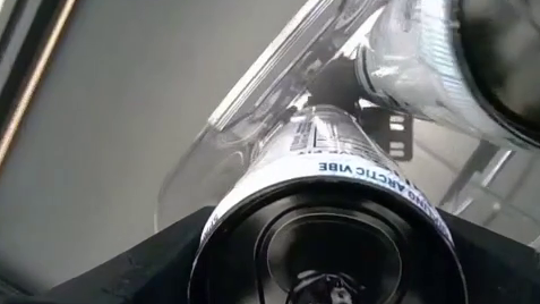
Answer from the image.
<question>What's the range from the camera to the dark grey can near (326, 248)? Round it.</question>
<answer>Looks like 7 centimeters.</answer>
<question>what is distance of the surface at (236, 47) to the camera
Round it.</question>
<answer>About 23 centimeters.</answer>
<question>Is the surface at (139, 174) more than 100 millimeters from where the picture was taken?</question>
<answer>yes</answer>
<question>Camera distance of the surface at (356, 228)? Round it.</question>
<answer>Its depth is about 7 centimeters.</answer>
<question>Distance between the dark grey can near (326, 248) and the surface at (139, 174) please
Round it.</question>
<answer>Straight line: 21 centimeters.</answer>
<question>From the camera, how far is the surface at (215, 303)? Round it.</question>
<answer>The camera is 8 centimeters from the surface at (215, 303).</answer>
